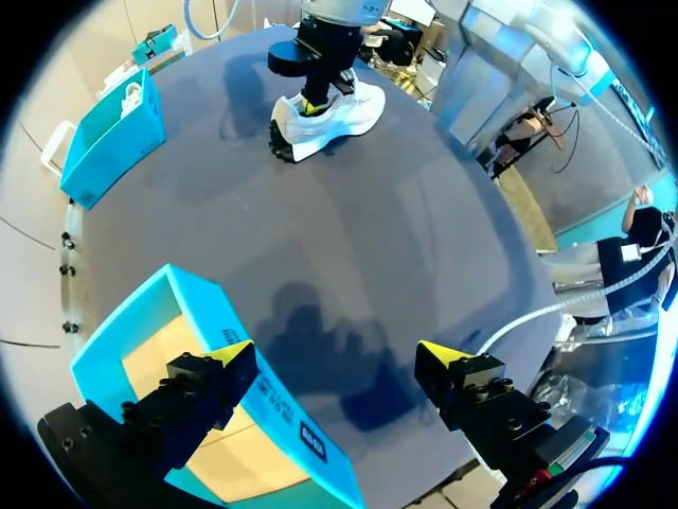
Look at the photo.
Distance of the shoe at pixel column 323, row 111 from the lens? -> 32.7 cm
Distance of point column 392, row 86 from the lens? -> 49.9 cm
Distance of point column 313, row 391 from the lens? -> 29.5 cm
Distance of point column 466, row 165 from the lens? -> 44.8 cm
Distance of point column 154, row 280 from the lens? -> 17.4 cm
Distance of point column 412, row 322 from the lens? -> 34.0 cm
